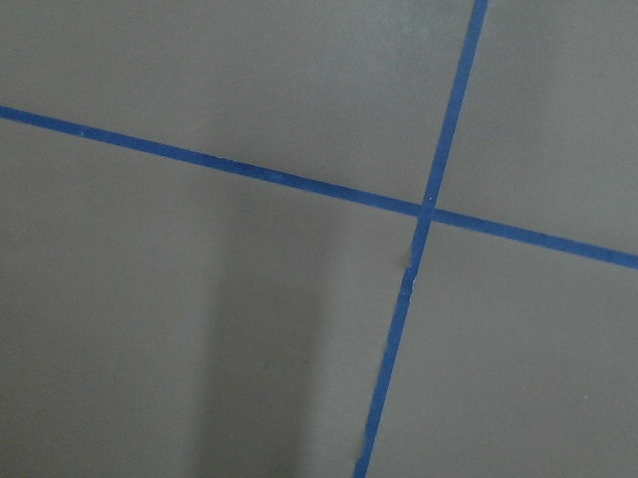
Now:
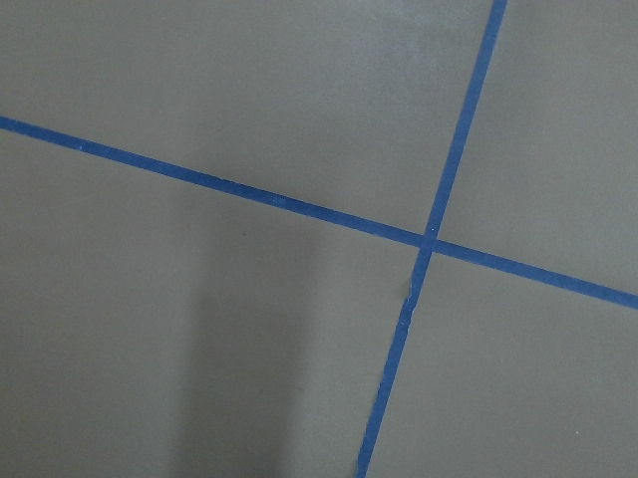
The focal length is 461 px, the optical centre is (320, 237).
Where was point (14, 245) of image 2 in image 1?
[22, 232]
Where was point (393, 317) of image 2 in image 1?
[394, 287]
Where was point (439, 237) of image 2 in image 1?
[437, 206]
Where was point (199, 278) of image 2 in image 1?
[203, 256]
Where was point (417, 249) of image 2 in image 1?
[415, 219]
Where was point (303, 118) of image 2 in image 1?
[298, 93]
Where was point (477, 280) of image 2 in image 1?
[477, 247]
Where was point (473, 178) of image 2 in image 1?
[469, 146]
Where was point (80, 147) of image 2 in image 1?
[81, 133]
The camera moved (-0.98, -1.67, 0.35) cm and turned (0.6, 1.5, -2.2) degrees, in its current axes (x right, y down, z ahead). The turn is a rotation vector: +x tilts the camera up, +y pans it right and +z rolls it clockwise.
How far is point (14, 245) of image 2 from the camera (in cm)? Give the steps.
In image 1: (22, 232)
Lens distortion: small
Corrected for the turn = (22, 232) rotated by (-0.6, -1.5, 2.2) degrees = (5, 225)
Disparity in y = 225 - 245 = -20 px
Pixels from centre = 225 - 237 = -12 px
Depth = (focal length * move down - pixels from centre * move ahead) / disparity = (461 * (-1.67) - (-12) * 0.35) / (-20) = (-769.87 - (-4.2)) / (-20) = -765.67 / (-20) = 38.3 cm
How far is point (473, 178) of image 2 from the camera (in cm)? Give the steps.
In image 1: (469, 146)
Lens distortion: small
Corrected for the turn = (469, 146) rotated by (-0.6, -1.5, 2.2) degrees = (459, 157)
Disparity in y = 157 - 178 = -21 px
Pixels from centre = 157 - 237 = -80 px
Depth = (focal length * move down - pixels from centre * move ahead) / disparity = (461 * (-1.67) - (-80) * 0.35) / (-21) = (-769.87 - (-28)) / (-21) = -741.87 / (-21) = 35.3 cm
